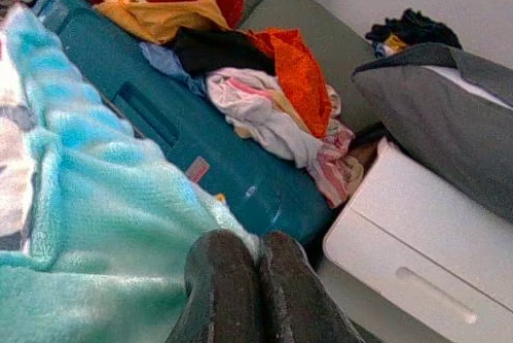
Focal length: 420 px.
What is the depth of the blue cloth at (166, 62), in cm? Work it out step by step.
Physical span ≈ 13.1 cm
Edge pixels: (140, 45), (204, 86)
Span in the image = √((204 - 140)² + (86 - 45)²) = 76 px
Distance = focal length × physical span / span in the image = 420 × 13.1 / 76 = 72.4 cm
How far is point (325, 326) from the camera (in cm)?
6.5
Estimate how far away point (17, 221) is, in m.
0.11
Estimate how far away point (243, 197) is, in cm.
63.2
